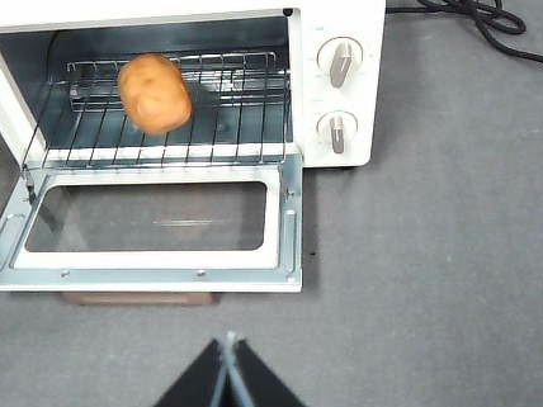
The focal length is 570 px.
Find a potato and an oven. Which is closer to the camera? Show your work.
Potato: at (155, 98), depth ~ 51.7 cm
Oven: at (118, 208), depth ~ 60.0 cm
Compare the depths: 51.7 < 60.0
Answer: potato
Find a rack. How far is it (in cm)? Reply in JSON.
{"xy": [237, 126], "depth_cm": 61.4}
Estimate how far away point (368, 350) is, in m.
0.476
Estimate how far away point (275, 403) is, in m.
0.098
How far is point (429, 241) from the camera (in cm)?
53.5
